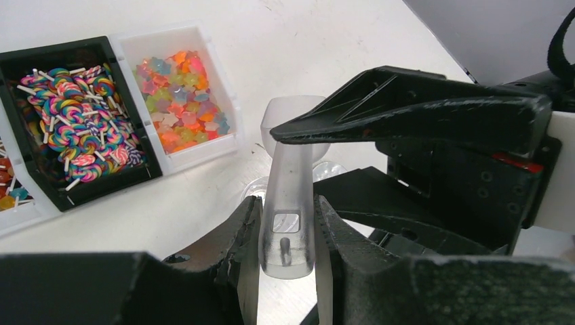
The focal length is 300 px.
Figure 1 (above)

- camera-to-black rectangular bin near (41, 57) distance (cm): 33.3
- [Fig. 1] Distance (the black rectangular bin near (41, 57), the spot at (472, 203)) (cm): 44.8
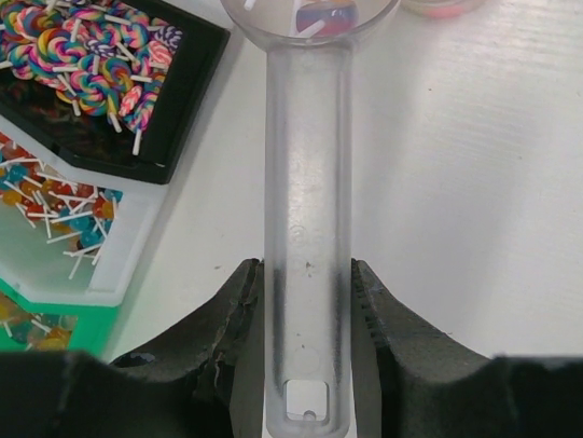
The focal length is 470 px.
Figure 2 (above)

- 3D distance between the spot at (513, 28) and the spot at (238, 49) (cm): 18.3
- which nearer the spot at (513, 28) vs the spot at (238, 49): spot at (513, 28)
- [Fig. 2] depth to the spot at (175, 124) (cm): 33.3
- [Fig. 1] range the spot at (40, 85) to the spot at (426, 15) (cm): 76.5
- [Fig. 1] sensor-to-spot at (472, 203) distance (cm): 16.2
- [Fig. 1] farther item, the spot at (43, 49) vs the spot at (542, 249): spot at (542, 249)
